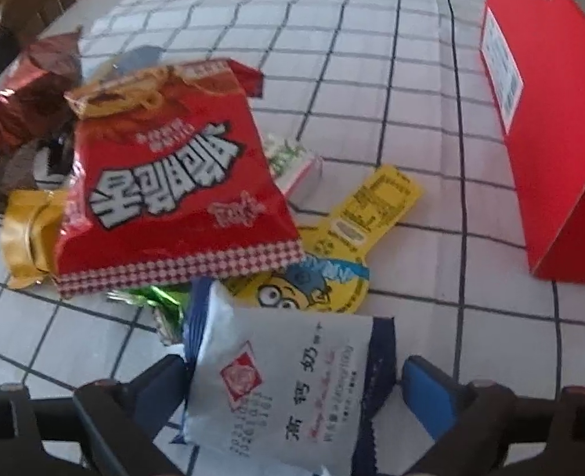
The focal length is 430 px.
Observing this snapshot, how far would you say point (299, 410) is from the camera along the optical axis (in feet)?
0.462

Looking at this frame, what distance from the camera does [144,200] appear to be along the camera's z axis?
0.165m

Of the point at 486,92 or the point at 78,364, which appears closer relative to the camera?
the point at 78,364

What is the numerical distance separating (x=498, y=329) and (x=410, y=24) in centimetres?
27.0

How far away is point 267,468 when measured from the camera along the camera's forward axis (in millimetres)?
145

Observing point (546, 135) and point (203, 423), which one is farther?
point (546, 135)

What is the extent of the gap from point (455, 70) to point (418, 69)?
30 millimetres

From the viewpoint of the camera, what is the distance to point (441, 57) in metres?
0.295

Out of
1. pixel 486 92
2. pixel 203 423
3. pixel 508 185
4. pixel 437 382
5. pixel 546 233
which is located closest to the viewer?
pixel 437 382

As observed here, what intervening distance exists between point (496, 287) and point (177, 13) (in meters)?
0.379

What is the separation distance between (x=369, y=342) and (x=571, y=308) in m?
0.106

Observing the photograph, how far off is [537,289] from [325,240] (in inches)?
4.09

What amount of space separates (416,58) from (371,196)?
0.154 metres

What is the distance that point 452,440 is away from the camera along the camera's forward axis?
0.067 metres

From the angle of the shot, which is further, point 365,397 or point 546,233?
point 546,233

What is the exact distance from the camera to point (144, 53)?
0.307 metres

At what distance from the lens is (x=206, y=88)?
7.29 inches

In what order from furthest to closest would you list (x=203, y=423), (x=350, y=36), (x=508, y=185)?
(x=350, y=36) > (x=508, y=185) > (x=203, y=423)

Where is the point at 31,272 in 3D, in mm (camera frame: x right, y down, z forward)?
(-135, 16, 195)

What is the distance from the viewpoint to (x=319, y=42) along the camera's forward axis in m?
0.318

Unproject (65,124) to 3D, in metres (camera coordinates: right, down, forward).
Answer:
(-0.142, -0.073, 0.239)

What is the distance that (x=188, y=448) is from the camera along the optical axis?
0.151m

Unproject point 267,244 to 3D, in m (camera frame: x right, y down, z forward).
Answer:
(-0.010, 0.003, 0.175)
